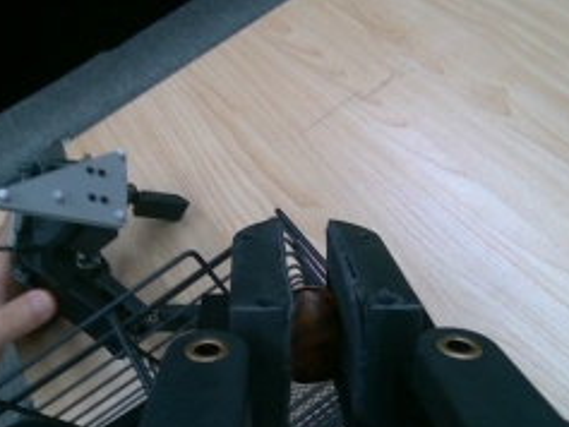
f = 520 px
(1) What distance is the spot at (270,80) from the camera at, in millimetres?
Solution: 481 mm
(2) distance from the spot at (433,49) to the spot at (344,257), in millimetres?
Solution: 409 mm
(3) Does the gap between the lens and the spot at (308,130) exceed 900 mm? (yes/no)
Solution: no
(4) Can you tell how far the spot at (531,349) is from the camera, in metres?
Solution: 0.316 m
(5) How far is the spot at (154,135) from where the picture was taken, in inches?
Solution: 18.8 in
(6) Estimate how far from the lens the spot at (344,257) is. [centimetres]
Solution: 9.4 cm
